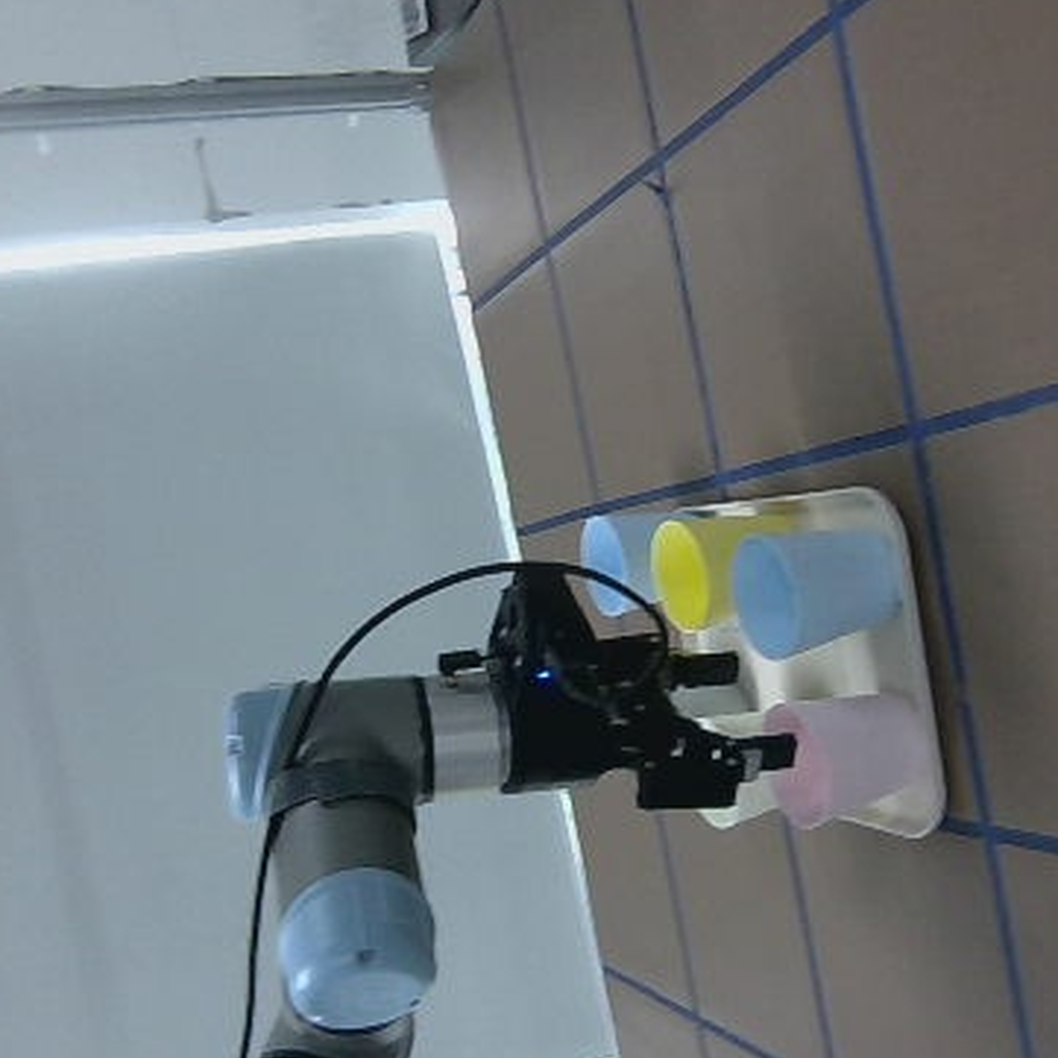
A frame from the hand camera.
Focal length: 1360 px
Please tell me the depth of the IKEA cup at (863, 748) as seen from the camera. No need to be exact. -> 0.82m
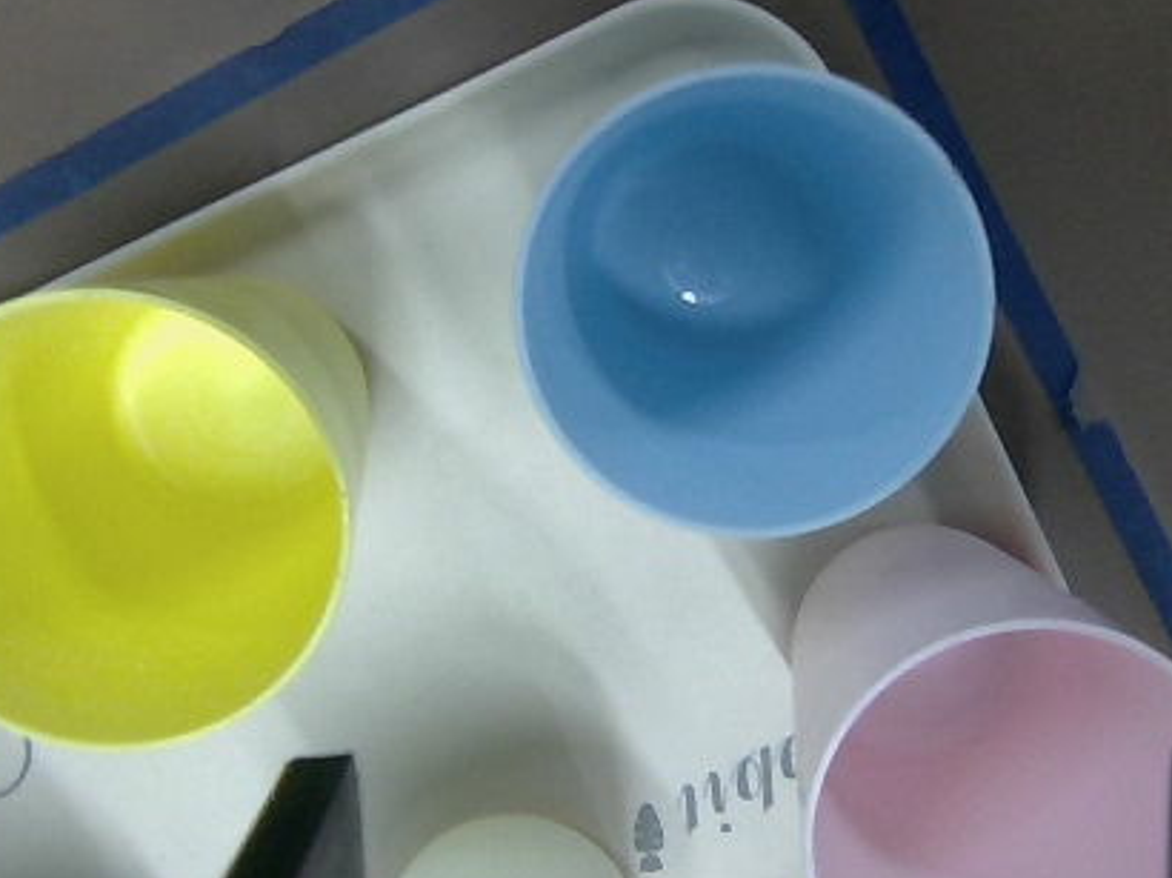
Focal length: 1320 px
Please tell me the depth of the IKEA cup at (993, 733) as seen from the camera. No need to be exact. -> 0.29m
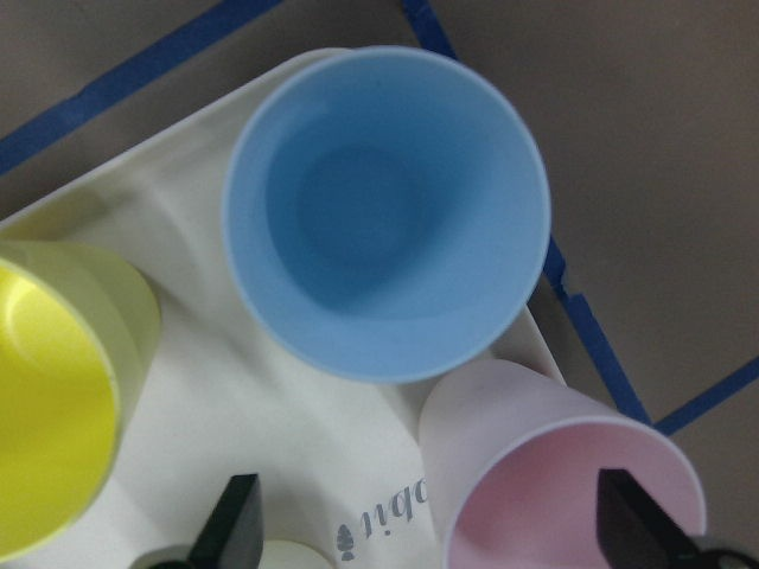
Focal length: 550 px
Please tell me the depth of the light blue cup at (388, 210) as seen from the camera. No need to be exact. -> 0.20m
